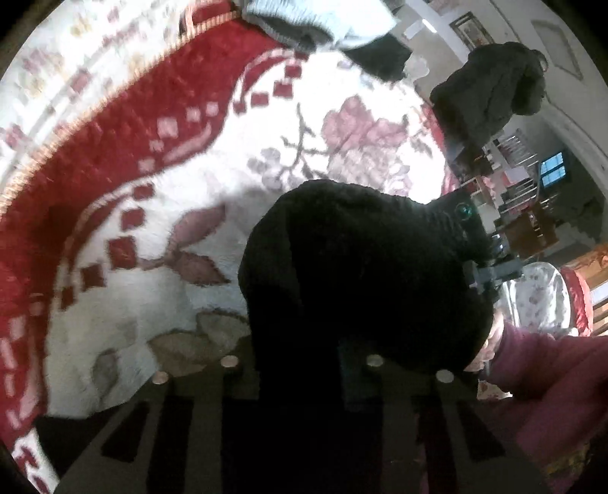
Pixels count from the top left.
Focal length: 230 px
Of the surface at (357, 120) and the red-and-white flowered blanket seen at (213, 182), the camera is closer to the red-and-white flowered blanket seen at (213, 182).
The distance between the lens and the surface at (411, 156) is 30.8 centimeters.
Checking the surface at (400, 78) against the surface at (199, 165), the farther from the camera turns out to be the surface at (400, 78).
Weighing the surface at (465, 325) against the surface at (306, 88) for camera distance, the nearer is the surface at (465, 325).
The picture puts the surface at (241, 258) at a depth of 17.5 centimeters.
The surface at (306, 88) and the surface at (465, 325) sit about 30.7 centimeters from each other.
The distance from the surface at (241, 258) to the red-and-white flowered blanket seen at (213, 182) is 8.1 centimeters.
